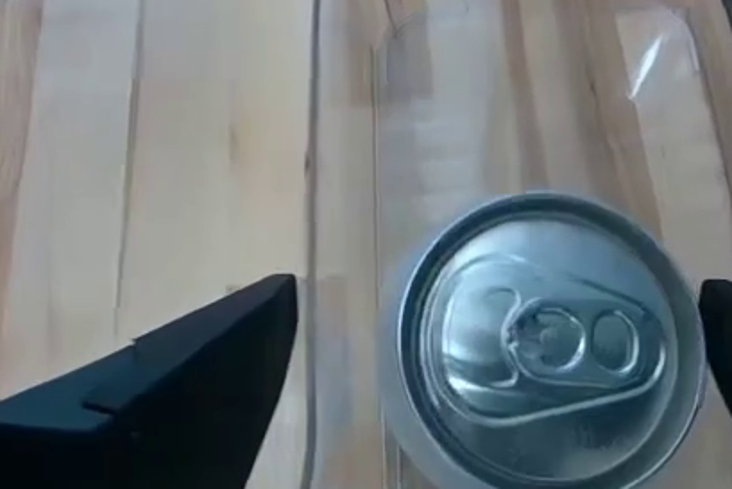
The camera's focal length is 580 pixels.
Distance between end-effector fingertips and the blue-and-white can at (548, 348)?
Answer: 1.2 cm
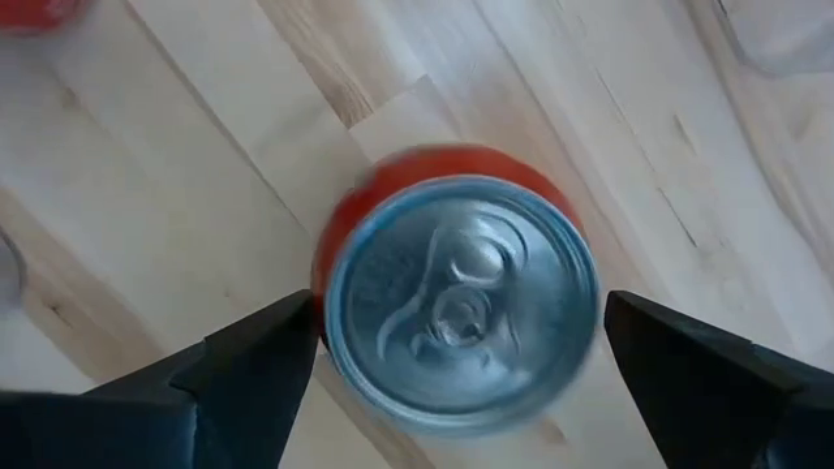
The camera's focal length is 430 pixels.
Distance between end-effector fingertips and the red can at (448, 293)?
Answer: 1.4 cm
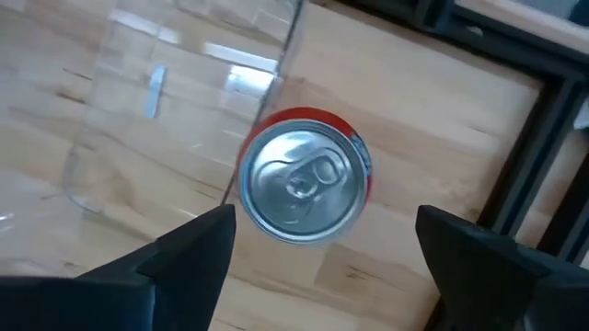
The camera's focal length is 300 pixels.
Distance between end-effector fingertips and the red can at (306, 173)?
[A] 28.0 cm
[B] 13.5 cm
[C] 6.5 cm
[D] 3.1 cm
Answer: D
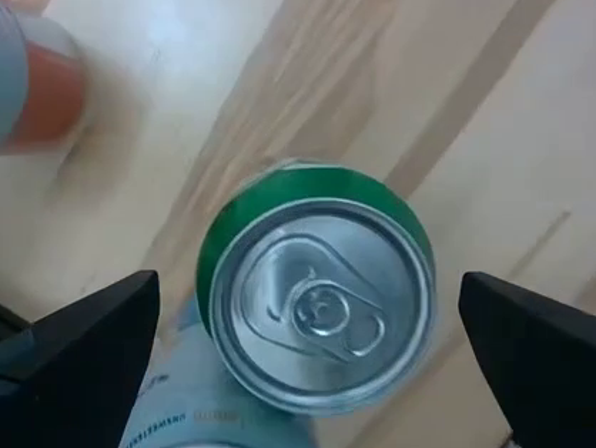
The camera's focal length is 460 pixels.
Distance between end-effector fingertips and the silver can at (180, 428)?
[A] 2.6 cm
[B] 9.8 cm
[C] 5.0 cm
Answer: C
